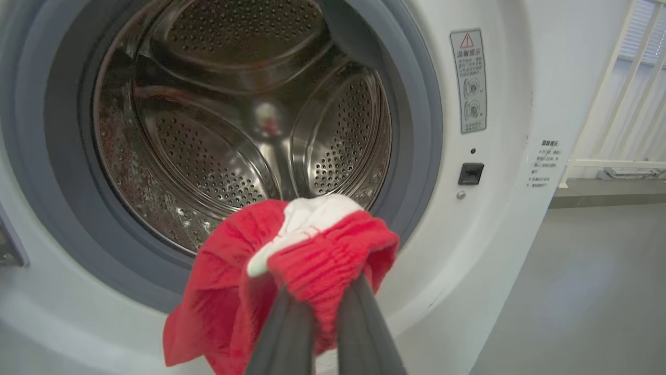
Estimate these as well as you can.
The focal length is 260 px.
[request] Need depth of the surface at (221, 126) from the camera. (Unit: inches)
[reply] 20.2
[request] Depth of the surface at (303, 85) from the viewer (inches)?
[reply] 20.1
[request] does the surface at (133, 105) exceed 40in in distance from the camera
[reply] No
[request] From the camera, how far is the surface at (168, 249) (inches)?
[reply] 11.3
